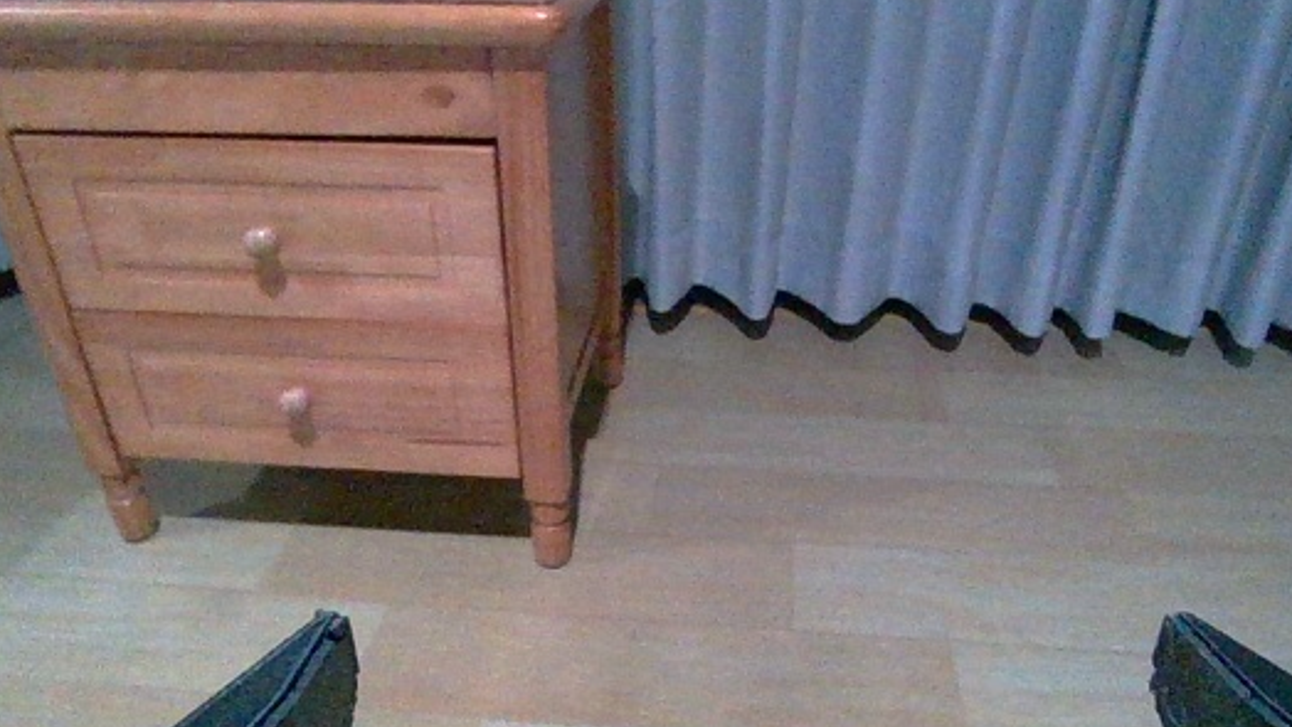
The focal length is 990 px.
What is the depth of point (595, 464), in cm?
109.7
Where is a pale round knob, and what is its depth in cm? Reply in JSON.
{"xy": [260, 240], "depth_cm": 73.7}
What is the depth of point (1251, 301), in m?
1.05
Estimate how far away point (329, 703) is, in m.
0.10
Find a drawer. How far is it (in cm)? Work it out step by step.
Pixel: (161, 223)
Edge pixels: (40, 222), (498, 237)
Size in the image = √((498 − 40)² + (237 − 222)²) = 458 px
Physical size ≈ 35.7 cm
Depth = focal length × physical size / size in the image = 990 × 35.7 / 458 = 77.2 cm
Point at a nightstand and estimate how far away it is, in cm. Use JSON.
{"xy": [309, 198], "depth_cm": 72.4}
